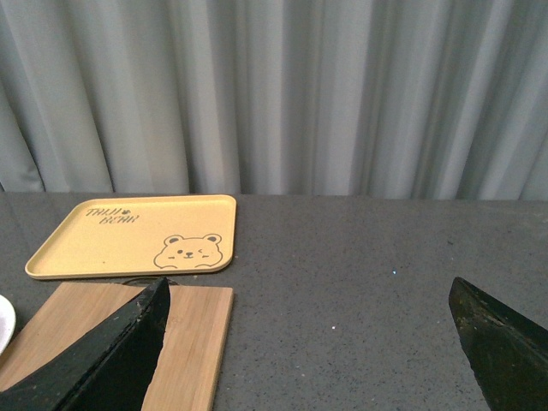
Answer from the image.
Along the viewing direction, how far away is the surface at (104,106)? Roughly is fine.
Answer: 64cm.
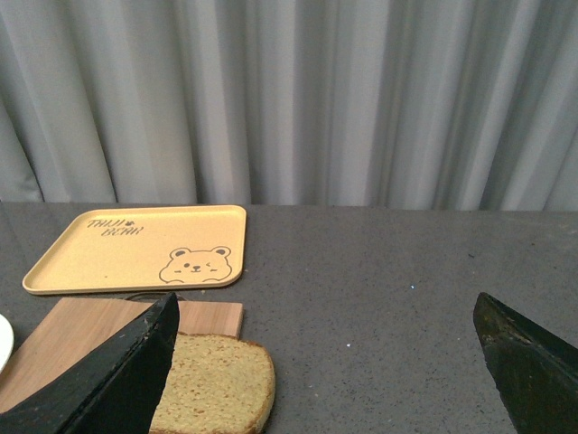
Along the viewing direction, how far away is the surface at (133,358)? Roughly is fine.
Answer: 7cm.
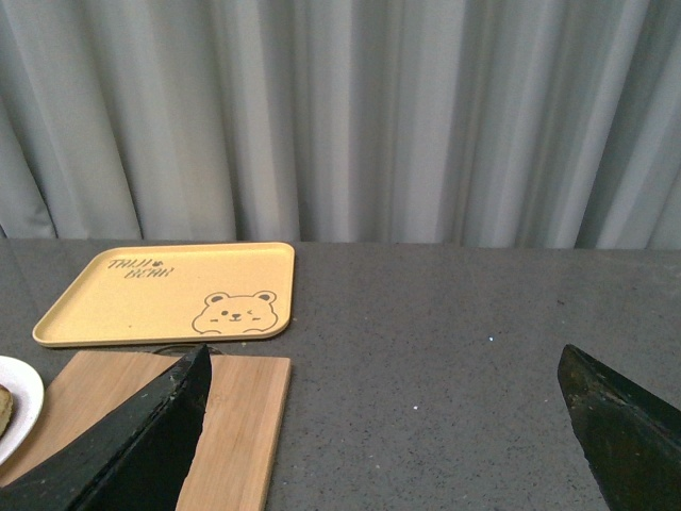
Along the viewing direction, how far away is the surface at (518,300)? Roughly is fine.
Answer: 58cm.
